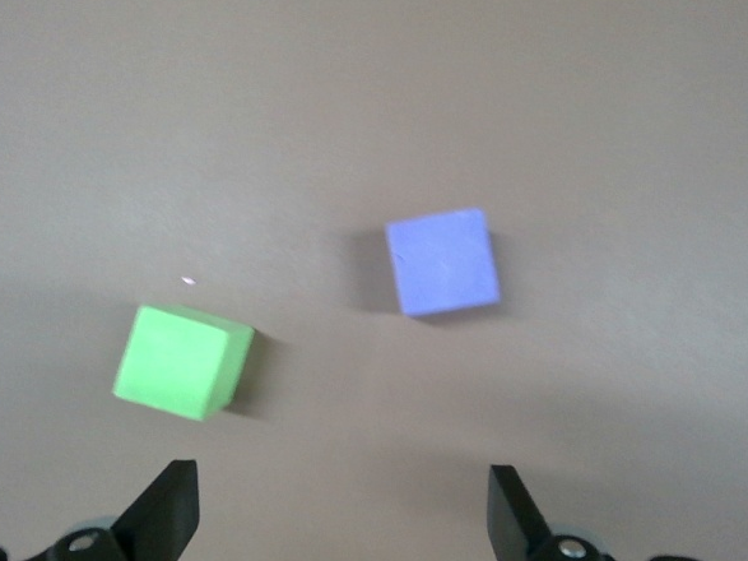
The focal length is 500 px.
<question>What about the purple block, within 10 centimetres of the jaw tips? Answer yes or no.</question>
<answer>no</answer>
<question>Along the viewing direction, how far away is the green cube? Roughly is fine. Tell me briefly.</question>
<answer>The depth is 31 centimetres.</answer>
<question>sideways move needed to align with the green cube? Roughly is fine. Tell me briefly.</question>
<answer>11 centimetres to the left, roughly.</answer>
